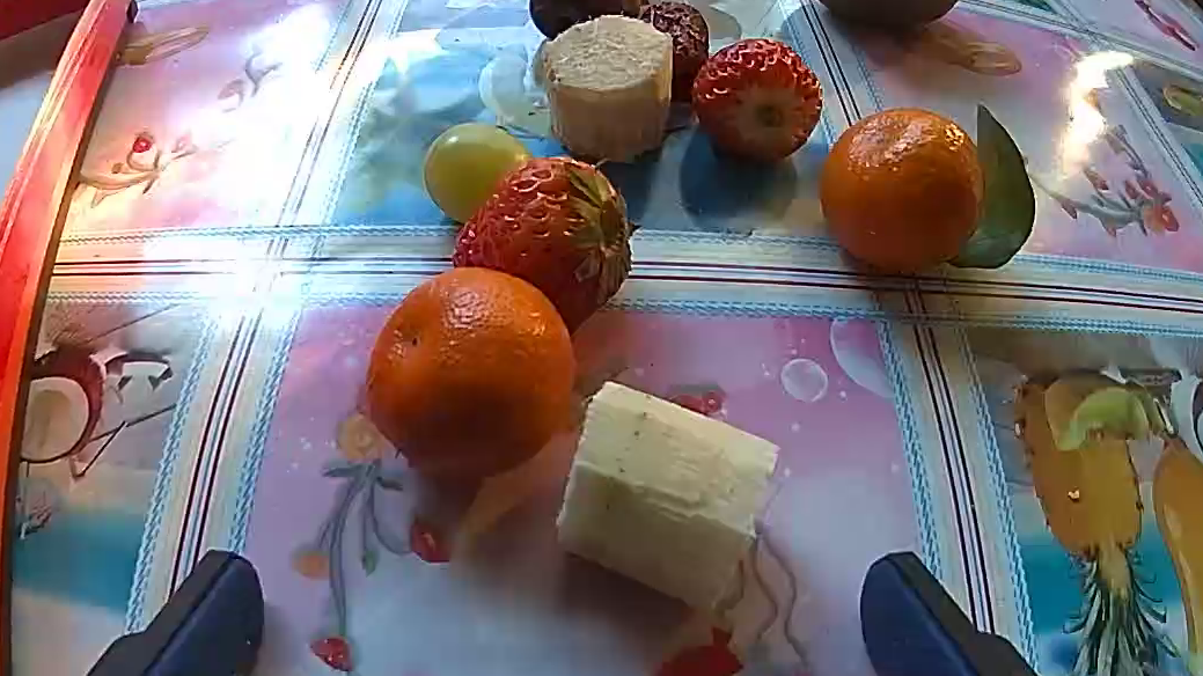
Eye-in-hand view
Question: What should the robot do to move the orange at pixel column 469, row 381 to where the leaf at pixel column 1004, row 225 is? Give the distances along the camera's left/right, up/down and forward/back. Give it in cm. No need to be exact.
Answer: Right: 11 cm, up: 3 cm, forward: 3 cm

Question: To put the strawberry at pixel column 554, row 219 at the orange at pixel column 469, row 381, which way in the frame must it move? Answer with up or down.
Answer: Down

Question: From the viewpoint of the camera, is the leaf to the right or left of the strawberry at pixel column 554, row 219?
Answer: Right

Question: Is the orange at pixel column 469, row 381 narrow enough to fit between fingers with a 7 cm opening? (yes/no)
Answer: Yes

